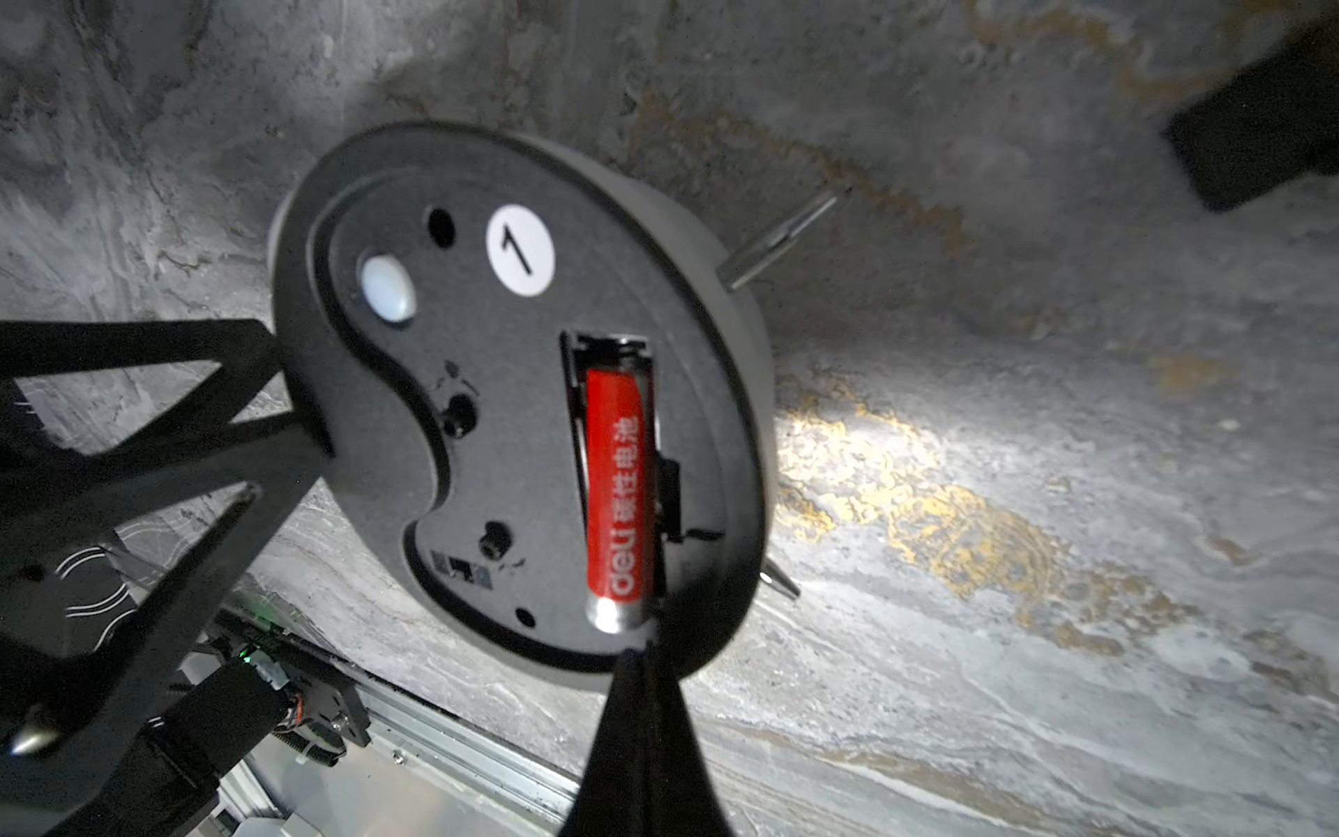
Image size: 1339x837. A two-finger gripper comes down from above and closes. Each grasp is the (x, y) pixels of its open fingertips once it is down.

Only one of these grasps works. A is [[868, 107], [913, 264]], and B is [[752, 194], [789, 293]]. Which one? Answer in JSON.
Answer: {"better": "B", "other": "misses"}

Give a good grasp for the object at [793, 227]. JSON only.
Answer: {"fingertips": [[705, 264], [851, 217]]}

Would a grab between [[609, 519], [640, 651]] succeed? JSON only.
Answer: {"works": false, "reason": "slips"}

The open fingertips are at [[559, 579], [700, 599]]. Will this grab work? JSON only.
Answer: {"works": true}

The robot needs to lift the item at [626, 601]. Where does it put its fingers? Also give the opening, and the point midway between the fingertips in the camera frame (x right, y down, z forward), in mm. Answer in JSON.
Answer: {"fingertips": [[549, 568], [708, 589]], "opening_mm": 35, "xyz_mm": [-5, 31, 92]}

